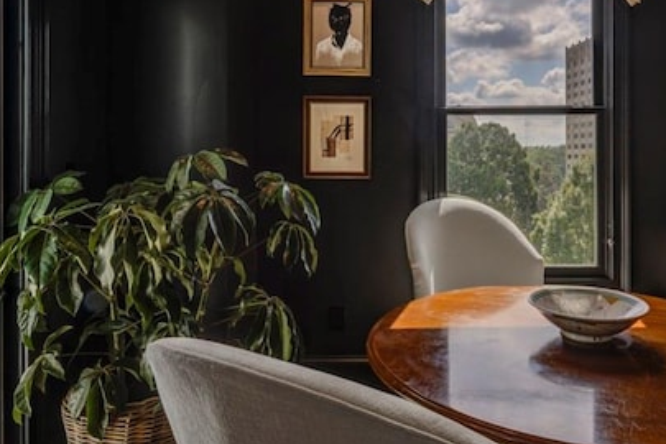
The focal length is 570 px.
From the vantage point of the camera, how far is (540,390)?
3.28 ft

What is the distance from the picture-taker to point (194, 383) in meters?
0.65

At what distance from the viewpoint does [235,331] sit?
2332mm

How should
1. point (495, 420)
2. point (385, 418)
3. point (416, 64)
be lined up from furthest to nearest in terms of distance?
point (416, 64), point (495, 420), point (385, 418)

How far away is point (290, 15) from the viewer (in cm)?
283

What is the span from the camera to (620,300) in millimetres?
1410

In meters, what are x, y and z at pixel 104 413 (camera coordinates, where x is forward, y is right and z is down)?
(1.55, -0.59, 0.50)

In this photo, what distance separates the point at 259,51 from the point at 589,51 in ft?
5.46

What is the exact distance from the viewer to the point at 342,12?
2.79 m

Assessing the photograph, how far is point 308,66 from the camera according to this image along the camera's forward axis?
9.26ft

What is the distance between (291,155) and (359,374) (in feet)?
3.75

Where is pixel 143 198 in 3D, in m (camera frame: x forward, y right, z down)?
(1.69, -0.53, -0.07)

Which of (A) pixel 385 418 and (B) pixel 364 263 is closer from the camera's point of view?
(A) pixel 385 418

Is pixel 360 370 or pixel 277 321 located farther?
pixel 360 370

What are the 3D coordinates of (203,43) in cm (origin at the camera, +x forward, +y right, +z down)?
(224, -49, -68)

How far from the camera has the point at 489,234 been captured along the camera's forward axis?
2.34 metres

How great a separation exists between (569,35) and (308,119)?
1400 millimetres

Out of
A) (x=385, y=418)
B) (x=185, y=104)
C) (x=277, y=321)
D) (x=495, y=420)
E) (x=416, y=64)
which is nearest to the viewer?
(x=385, y=418)

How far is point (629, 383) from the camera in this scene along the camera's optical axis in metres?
1.01

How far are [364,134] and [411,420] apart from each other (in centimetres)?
231

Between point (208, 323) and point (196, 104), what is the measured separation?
825mm

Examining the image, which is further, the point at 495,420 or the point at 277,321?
the point at 277,321

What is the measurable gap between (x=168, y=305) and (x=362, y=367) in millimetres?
1471
